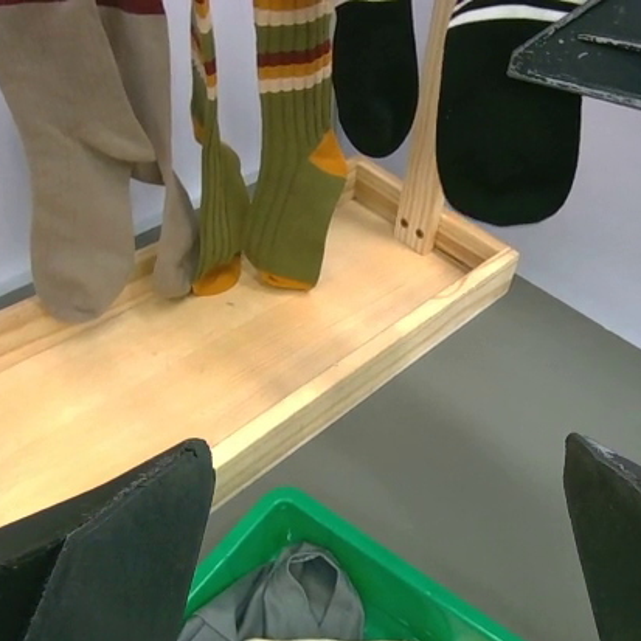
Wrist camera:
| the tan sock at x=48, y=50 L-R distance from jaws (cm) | 22.4 left |
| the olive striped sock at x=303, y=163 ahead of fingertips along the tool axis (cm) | 39.4 |
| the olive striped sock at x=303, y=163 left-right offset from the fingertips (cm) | 7.3 left |
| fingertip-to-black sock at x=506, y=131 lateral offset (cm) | 6.4 right |
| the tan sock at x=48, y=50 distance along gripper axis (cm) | 33.3 |
